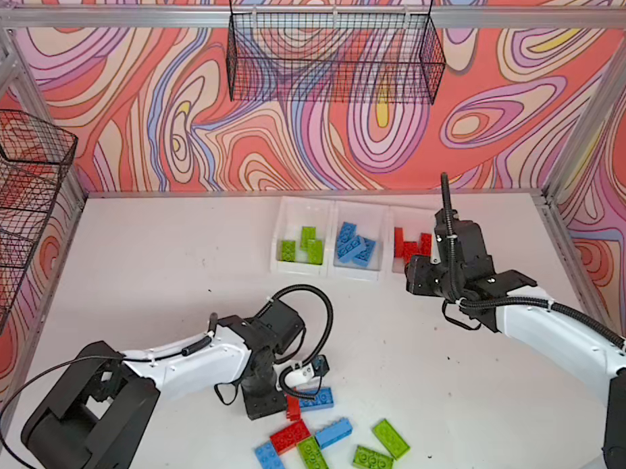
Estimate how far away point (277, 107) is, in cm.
110.6
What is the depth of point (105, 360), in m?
0.483
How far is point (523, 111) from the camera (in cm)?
112.5
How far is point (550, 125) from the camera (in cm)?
115.3
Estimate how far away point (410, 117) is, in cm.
113.7
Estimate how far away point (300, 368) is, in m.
0.802
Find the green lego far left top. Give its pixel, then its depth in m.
(310, 243), 1.118 m
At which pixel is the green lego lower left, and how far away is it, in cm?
(315, 249), 111.2 cm
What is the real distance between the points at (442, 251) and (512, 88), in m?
0.550
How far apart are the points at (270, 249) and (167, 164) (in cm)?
37.5
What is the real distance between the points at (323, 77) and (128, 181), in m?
0.557
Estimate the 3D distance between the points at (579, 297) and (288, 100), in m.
0.764
